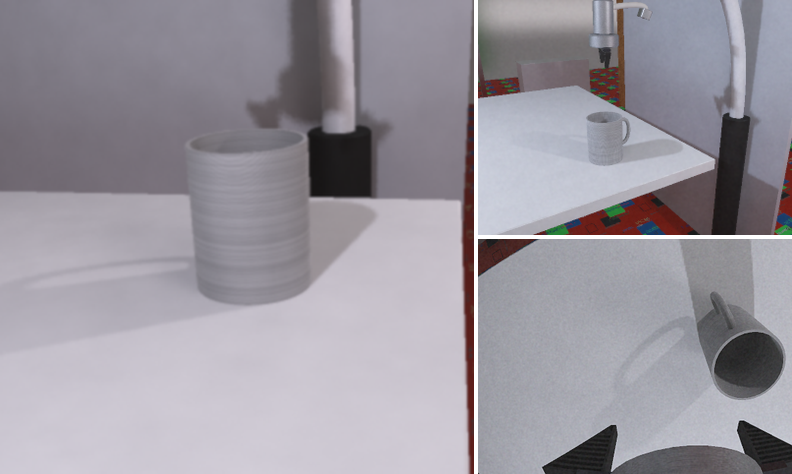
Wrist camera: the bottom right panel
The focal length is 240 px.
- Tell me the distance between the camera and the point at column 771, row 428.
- Roughly 41.4cm
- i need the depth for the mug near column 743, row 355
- Roughly 34.1cm
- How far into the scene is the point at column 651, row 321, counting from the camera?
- Roughly 34.9cm
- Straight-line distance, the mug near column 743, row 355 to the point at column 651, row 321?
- Roughly 15.1cm
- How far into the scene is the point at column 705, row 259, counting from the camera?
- Roughly 30.0cm
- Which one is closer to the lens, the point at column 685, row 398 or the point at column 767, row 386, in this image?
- The point at column 767, row 386
